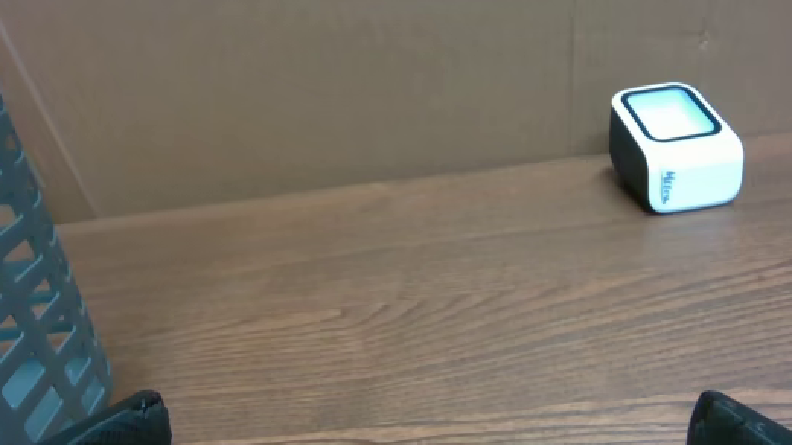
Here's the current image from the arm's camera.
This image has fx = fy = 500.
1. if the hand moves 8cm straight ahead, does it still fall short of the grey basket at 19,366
Yes.
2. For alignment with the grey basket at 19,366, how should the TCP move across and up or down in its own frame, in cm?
Left by 18.7cm; down by 8.0cm.
